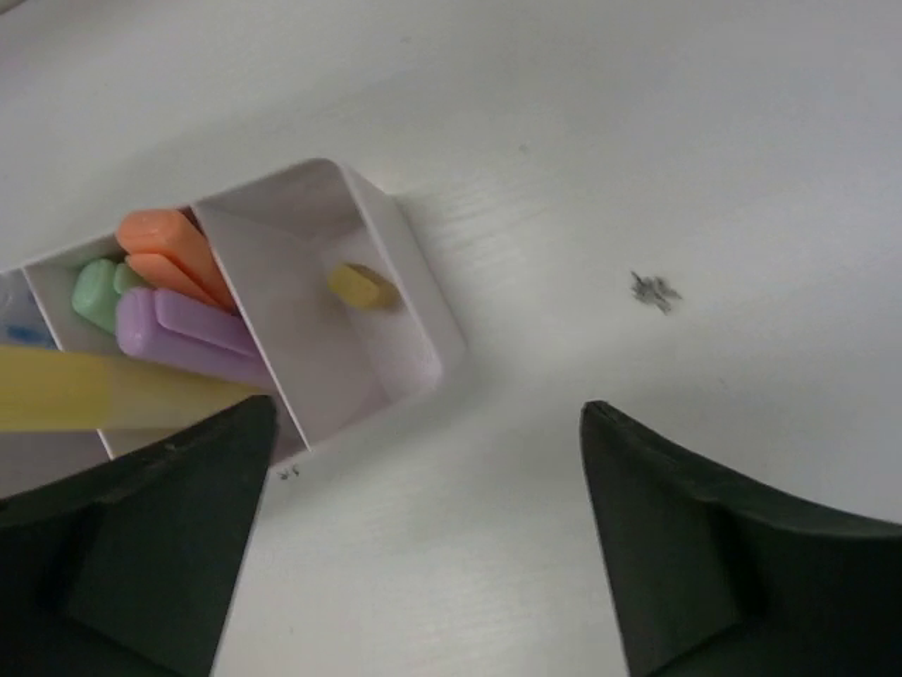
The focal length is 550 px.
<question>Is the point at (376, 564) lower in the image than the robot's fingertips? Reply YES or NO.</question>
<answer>YES</answer>
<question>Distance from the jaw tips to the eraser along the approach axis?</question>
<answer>Approximately 92 millimetres</answer>
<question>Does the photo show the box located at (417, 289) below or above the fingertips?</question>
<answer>Above</answer>
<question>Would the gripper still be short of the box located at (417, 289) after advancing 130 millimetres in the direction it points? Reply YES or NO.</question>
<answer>NO</answer>
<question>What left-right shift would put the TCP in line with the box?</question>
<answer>5 millimetres left</answer>
